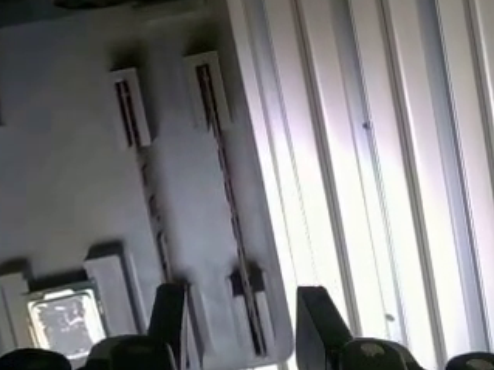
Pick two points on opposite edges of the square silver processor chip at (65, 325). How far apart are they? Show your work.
Physical size ≈ 3.4 cm
Edges: (32, 332), (101, 319)
Size in pixels = √((101 − 32)² + (332 − 319)²) = 70 px
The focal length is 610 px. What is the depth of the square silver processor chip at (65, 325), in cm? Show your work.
Distance from the camera = focal length × physical size ÷ size in pixels = 610 × 3.4 ÷ 70 = 29.6 cm
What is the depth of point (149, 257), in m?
0.29
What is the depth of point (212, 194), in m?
0.29
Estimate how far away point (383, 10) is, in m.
0.28
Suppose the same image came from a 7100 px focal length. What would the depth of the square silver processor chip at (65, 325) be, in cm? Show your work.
Distance from the camera = focal length × physical size ÷ size in pixels = 7100 × 3.4 ÷ 70 = 344.9 cm
